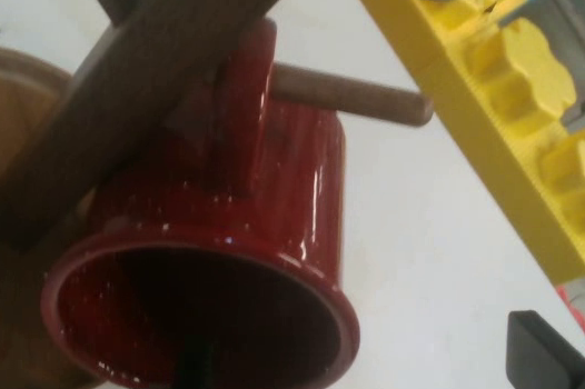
The width across the red mug works out to 0.114 metres.
The scene depth at the red mug is 0.178 metres.
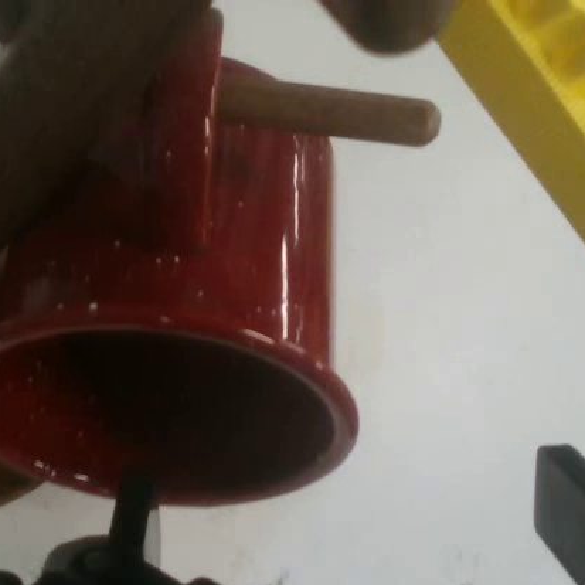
The scene depth at the red mug is 0.278 metres.
